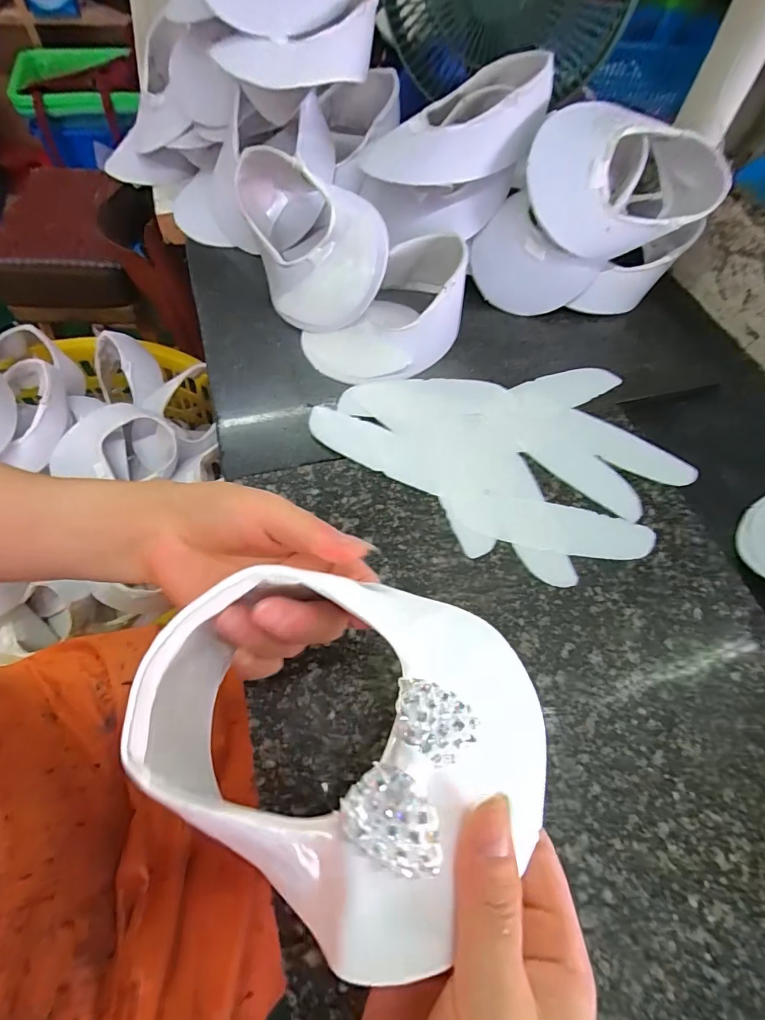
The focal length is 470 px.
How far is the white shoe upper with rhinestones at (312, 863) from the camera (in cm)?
18.7
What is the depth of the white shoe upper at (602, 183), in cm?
40.6
